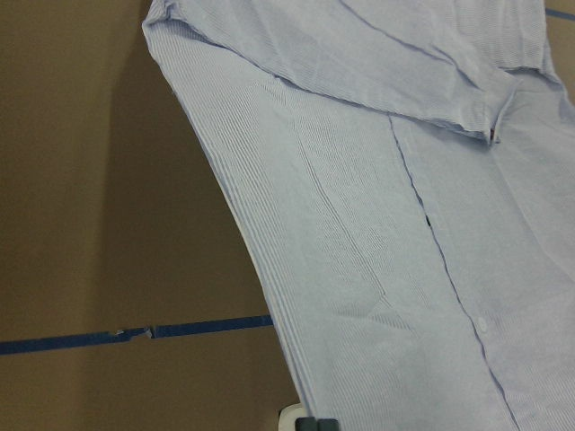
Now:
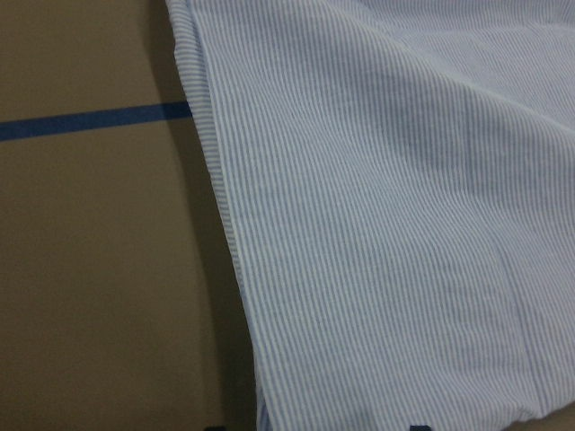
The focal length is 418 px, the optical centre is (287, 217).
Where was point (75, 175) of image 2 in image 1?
out of view
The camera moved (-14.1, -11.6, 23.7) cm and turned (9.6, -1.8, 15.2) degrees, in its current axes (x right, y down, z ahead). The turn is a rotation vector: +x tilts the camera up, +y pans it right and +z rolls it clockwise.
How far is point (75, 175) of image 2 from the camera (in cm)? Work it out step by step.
Same point in image 1: out of view, so can't triangulate
Depth by eye ~ 18.7 cm
